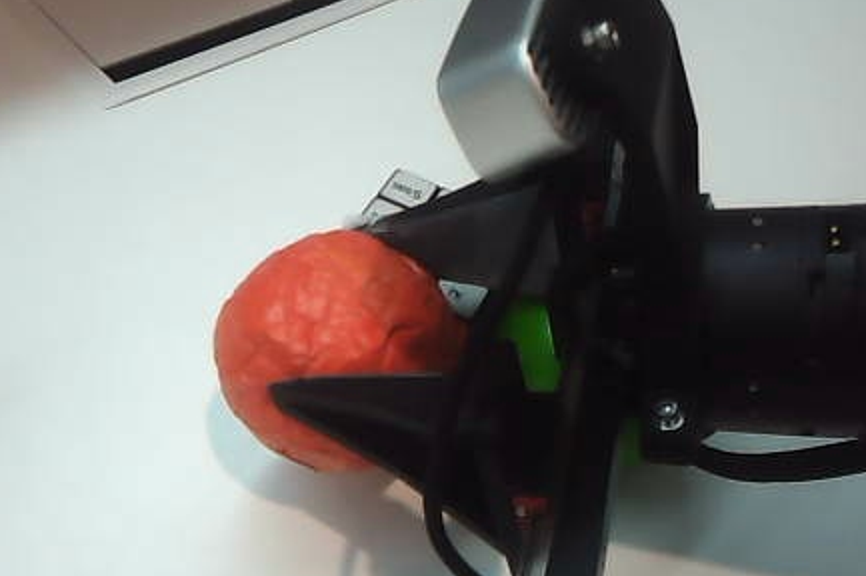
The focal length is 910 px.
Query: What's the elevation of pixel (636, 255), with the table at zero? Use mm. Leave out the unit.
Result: 140
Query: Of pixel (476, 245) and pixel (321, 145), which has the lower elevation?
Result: pixel (321, 145)
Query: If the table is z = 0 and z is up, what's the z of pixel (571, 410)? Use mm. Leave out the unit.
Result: 119
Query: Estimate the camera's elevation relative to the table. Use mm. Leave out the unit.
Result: 291
